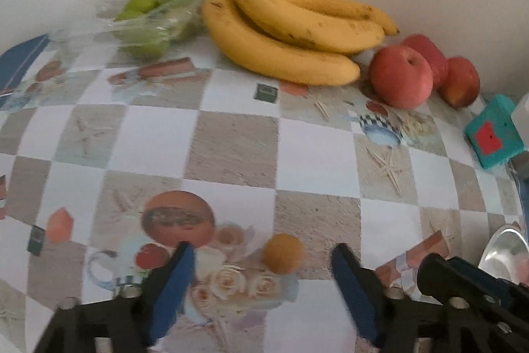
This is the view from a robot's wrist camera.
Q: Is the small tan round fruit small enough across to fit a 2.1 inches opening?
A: Yes
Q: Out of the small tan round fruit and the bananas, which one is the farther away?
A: Looks like the bananas.
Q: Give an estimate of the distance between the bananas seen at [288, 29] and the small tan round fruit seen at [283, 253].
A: About 7.2 inches.
